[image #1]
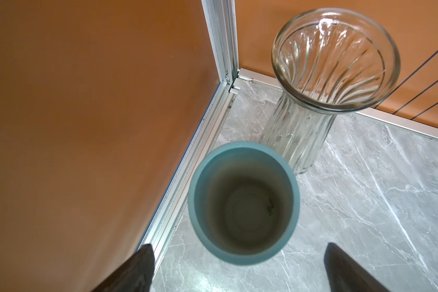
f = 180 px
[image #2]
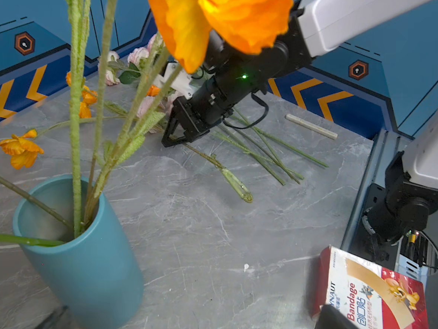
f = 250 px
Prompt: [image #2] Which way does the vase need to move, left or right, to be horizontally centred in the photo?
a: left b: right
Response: b

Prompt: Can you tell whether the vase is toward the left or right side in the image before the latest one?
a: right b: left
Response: a

